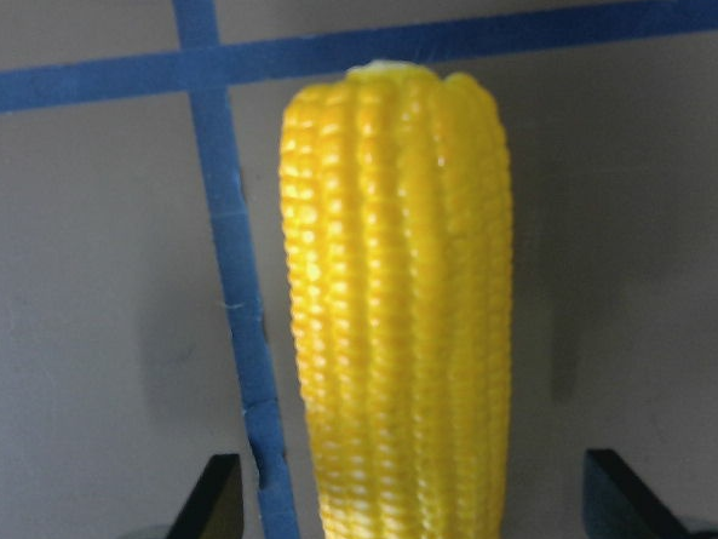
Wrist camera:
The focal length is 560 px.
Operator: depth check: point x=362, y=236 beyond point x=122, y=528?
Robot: no
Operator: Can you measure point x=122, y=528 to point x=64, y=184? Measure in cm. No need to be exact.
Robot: Just about 10 centimeters.
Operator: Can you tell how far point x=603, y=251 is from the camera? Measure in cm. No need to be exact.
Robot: Roughly 16 centimeters from the viewpoint.
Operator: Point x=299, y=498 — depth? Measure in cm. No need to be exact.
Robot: Depth: 17 centimeters.
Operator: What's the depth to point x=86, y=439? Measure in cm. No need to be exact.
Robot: Its depth is about 16 centimeters.
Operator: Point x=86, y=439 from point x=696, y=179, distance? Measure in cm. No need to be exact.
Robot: Straight line: 19 centimeters.
